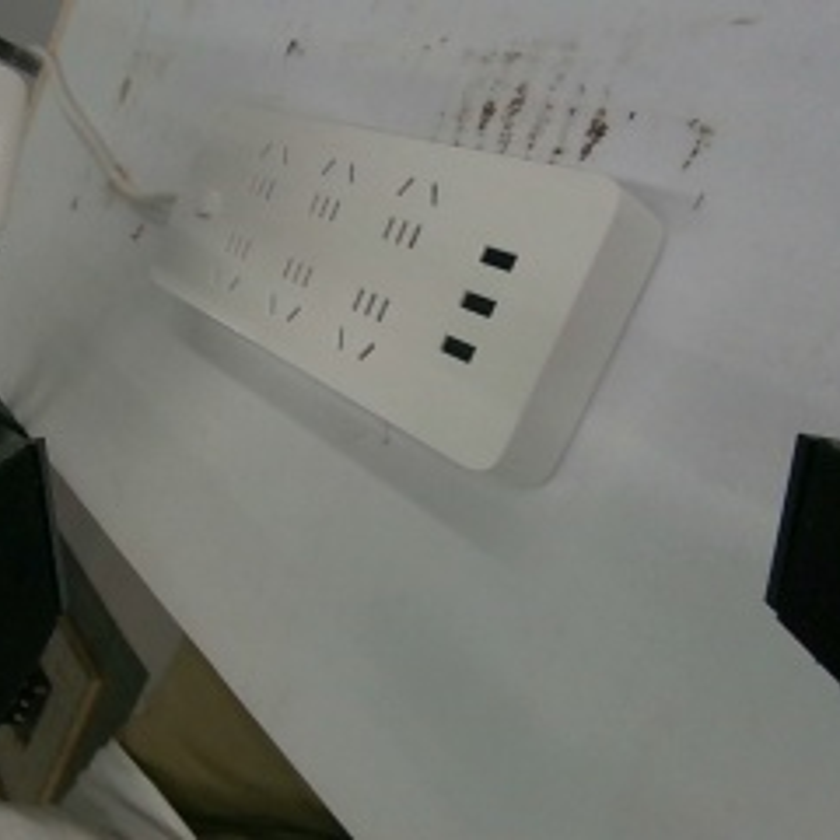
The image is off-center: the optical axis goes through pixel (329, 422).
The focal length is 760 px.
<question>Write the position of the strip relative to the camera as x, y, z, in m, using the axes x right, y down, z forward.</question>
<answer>(0.024, -0.045, 0.240)</answer>
